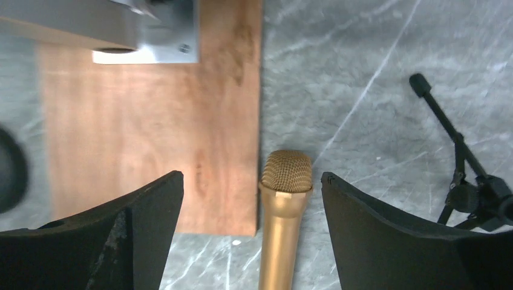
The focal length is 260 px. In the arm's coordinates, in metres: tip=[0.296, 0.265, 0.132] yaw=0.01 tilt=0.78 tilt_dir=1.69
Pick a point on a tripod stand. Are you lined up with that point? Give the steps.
Tripod stand: pixel (483, 199)
Spot straight below the gripper: (268, 150)
Gap right in the picture: about 0.171 m
Gap up in the picture: about -0.030 m
Picture right, in the arm's axes = (cos(yaw), sin(yaw)) = (cos(0.01), sin(0.01)) = (1.000, 0.010)
Picture up, in the arm's axes = (-sin(yaw), cos(yaw)) = (-0.010, 1.000)
Move = gap right * picture right + gap up * picture up = 0.171 * (1.000, 0.010) + (-0.030) * (-0.010, 1.000) = (0.171, -0.028) m
Goal = tip + move = (0.296, 0.265) + (0.171, -0.028) = (0.467, 0.237) m
Distance to move = sqrt(0.171^2 + (-0.028)^2) = 0.173 m
Lined up (within 0.02 m)? 0.173 >= 0.02, so no
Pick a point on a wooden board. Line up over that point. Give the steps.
Wooden board: pixel (148, 120)
Spot straight below the gripper: (268, 150)
Gap right in the picture: about -0.118 m
Gap up in the picture: about 0.031 m
Picture right, in the arm's axes = (cos(yaw), sin(yaw)) = (cos(0.01), sin(0.01)) = (1.000, 0.010)
Picture up, in the arm's axes = (-sin(yaw), cos(yaw)) = (-0.010, 1.000)
Move = gap right * picture right + gap up * picture up = -0.118 * (1.000, 0.010) + 0.031 * (-0.010, 1.000) = (-0.118, 0.030) m
Goal = tip + move = (0.296, 0.265) + (-0.118, 0.030) = (0.178, 0.295) m
Distance to move = sqrt((-0.118)^2 + 0.030^2) = 0.122 m
Lined up before moving (within 0.02 m)? 0.122 >= 0.02, so no
